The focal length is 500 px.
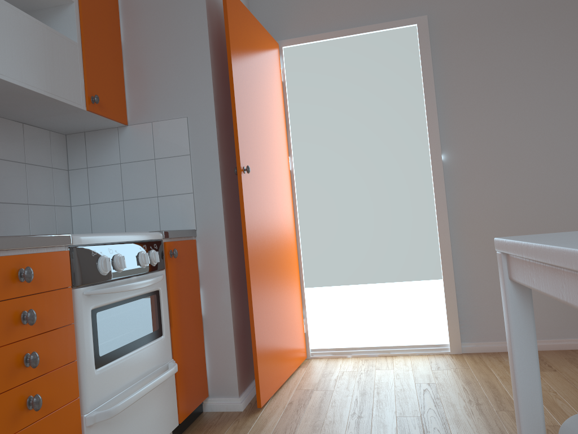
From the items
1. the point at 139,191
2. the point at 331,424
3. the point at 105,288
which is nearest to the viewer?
the point at 105,288

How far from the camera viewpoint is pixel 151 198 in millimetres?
2469

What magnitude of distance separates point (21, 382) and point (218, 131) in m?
1.51

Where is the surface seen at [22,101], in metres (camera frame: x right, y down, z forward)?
(-0.99, -0.43, 1.96)

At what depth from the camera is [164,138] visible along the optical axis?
246 cm

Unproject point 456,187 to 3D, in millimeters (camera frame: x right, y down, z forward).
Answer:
(1108, -146, 3030)

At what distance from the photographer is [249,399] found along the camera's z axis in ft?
8.04

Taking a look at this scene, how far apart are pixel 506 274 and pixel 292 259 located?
7.33ft

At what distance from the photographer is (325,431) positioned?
2.02 metres

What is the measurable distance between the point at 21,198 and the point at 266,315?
49.5 inches

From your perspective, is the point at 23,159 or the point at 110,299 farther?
the point at 23,159

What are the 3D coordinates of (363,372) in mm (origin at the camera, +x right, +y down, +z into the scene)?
(495, 892, 2771)

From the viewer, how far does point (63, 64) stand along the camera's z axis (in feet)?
6.70

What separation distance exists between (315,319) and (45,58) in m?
9.35

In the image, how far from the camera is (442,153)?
3054mm

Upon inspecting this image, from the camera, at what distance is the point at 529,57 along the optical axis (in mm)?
2959

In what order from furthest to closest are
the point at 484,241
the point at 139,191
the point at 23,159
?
the point at 484,241, the point at 139,191, the point at 23,159

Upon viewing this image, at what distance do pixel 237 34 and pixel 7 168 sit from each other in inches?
48.7

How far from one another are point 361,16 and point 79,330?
8.52 feet

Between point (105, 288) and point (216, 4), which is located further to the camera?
point (216, 4)

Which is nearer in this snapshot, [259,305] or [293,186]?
[259,305]

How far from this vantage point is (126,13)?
2526 mm

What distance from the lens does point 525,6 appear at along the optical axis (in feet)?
9.74
